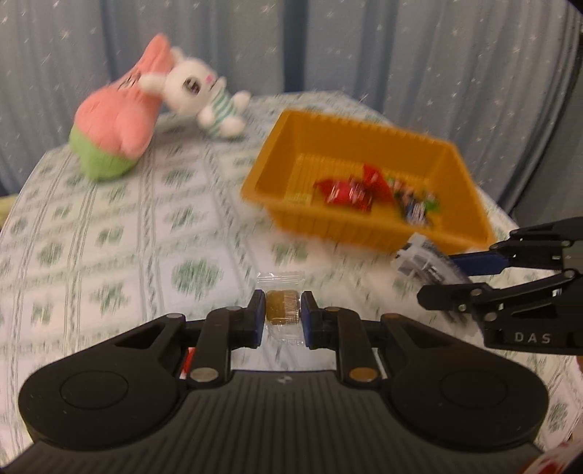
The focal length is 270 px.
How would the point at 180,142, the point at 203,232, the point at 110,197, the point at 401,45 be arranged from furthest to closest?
the point at 401,45 > the point at 180,142 > the point at 110,197 > the point at 203,232

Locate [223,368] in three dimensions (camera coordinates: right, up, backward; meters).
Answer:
(-0.016, -0.036, -0.063)

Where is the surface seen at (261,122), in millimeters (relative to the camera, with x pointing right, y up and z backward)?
(-43, 206, -490)

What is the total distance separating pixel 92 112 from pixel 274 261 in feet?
1.097

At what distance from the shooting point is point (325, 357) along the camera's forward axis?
211 millimetres

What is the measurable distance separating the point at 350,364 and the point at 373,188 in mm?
289

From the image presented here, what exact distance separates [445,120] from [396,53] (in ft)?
0.899

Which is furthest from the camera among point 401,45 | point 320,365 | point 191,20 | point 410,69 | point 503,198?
point 503,198

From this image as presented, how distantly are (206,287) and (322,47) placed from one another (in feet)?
2.180

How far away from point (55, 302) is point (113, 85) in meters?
0.330

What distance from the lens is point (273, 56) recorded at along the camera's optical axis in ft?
1.749

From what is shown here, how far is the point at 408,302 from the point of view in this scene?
24.7 centimetres

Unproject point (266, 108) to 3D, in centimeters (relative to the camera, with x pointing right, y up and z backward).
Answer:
(-3.9, 26.3, -54.5)

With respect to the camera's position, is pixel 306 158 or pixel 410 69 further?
pixel 410 69

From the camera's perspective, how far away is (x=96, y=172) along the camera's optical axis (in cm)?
32.9

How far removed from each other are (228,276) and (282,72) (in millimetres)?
533

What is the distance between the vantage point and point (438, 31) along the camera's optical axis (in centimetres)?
53.7

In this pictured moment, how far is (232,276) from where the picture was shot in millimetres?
262

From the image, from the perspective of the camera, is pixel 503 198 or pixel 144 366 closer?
pixel 144 366

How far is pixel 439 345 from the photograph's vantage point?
0.070 m

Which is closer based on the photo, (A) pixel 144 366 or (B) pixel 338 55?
(A) pixel 144 366

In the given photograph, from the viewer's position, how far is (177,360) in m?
0.076

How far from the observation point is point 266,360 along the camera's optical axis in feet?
0.683
